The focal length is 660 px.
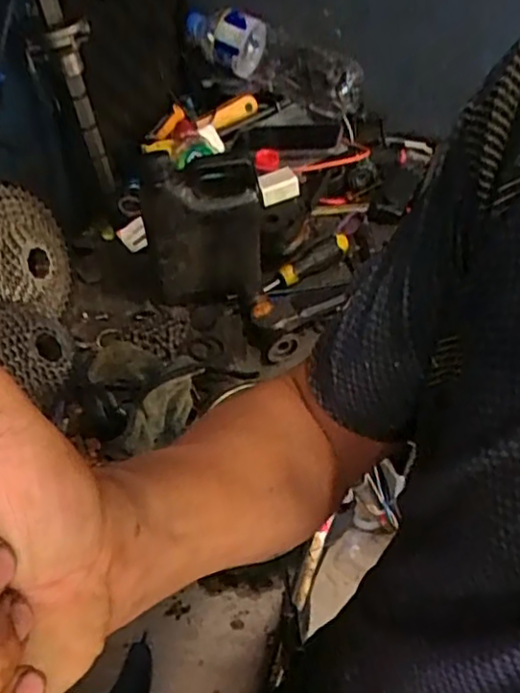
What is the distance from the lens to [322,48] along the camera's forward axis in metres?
1.001

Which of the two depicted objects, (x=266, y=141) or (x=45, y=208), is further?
(x=266, y=141)

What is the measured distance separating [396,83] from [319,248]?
0.309m

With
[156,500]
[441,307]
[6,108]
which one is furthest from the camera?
[6,108]

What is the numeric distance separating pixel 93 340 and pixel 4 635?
656 millimetres

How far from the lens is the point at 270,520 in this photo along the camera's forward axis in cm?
31.7

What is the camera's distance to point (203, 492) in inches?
10.85

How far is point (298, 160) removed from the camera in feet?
3.014

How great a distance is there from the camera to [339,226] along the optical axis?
95.7 cm

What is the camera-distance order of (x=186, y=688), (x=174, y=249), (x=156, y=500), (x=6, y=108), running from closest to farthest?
(x=156, y=500), (x=186, y=688), (x=6, y=108), (x=174, y=249)

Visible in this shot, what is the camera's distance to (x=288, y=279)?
863 mm

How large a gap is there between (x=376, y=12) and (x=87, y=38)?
1.371 feet

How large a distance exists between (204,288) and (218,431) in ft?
1.683

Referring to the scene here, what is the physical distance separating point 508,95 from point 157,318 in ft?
1.928

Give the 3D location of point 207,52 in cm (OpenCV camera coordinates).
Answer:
(-7.9, -42.7, 102.2)

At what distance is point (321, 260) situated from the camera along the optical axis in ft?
2.882

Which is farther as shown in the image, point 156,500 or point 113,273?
point 113,273

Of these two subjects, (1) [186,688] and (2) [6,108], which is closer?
(1) [186,688]

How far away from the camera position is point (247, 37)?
100.2cm

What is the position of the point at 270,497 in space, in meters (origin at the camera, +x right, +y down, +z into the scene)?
(0.005, 0.075, 0.316)

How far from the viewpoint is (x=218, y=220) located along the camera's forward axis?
2.455 ft

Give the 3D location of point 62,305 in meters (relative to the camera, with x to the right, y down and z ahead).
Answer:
(-0.242, -0.049, 0.805)

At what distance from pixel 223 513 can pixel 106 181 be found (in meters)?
0.672
